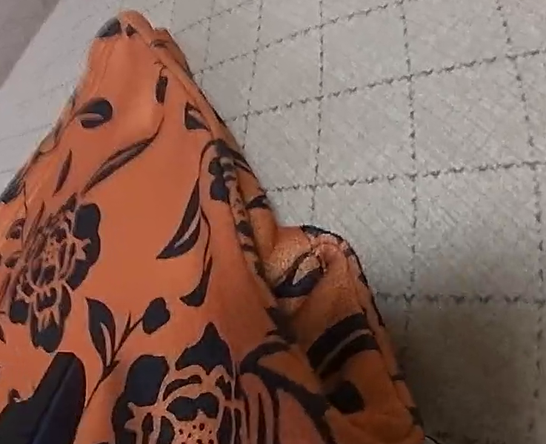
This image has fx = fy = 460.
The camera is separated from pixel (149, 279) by 0.143 m.
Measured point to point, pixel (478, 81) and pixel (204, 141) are 0.091 m apart.
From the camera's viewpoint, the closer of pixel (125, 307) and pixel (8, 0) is pixel (125, 307).
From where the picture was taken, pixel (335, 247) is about 0.120 m away.
